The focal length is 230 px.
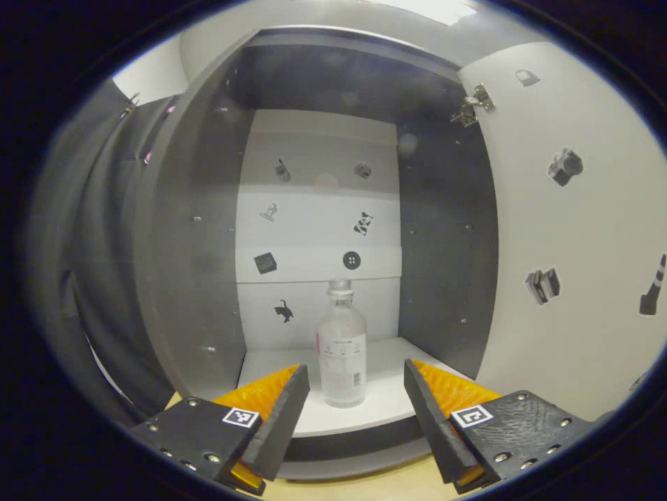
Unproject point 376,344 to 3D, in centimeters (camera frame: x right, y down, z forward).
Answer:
(9.8, 25.0, 47.3)

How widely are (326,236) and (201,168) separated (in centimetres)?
31.2

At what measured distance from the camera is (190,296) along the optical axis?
0.187 m

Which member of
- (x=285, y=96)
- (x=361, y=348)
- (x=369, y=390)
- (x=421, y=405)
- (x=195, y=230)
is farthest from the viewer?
(x=285, y=96)

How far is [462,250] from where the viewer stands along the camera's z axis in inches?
12.26

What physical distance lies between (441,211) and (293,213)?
0.298 meters

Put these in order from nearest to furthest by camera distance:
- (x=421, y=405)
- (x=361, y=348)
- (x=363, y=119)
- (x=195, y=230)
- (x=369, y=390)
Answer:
(x=421, y=405) < (x=195, y=230) < (x=361, y=348) < (x=369, y=390) < (x=363, y=119)

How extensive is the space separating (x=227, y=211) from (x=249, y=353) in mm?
336

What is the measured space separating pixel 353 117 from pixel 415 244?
0.408 metres

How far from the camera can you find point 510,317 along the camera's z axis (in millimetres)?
205

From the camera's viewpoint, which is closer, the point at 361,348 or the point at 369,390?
the point at 361,348

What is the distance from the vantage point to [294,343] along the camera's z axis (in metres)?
0.456

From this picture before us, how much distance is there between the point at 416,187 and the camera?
0.440 metres

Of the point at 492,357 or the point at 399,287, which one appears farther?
the point at 399,287

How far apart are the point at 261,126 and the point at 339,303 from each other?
1.598 feet

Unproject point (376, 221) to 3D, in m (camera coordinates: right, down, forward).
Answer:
(0.098, -0.076, 0.501)

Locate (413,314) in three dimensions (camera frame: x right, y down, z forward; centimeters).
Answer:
(17.4, 16.2, 44.9)

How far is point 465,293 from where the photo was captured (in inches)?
11.80

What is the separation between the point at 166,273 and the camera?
141mm

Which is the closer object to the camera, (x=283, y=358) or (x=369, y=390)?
(x=369, y=390)

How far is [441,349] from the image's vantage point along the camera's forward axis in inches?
13.40

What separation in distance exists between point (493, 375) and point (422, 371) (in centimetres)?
22.2

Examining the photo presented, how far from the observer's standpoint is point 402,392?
266 mm
